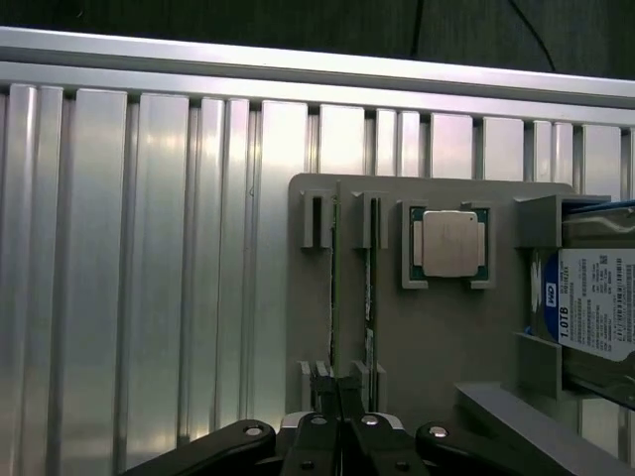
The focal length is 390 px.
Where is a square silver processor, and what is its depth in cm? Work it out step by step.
Position in the image: (450, 232)
Edge pixels: (451, 211), (451, 277)
Size in the image = 277 - 211 = 66 px
Real size ~ 4.3 cm
Distance = focal length * real size / size in the image = 390 * 4.3 / 66 = 25.4 cm
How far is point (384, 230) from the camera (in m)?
0.239
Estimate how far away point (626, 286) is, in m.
0.196
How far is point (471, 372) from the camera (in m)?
0.267
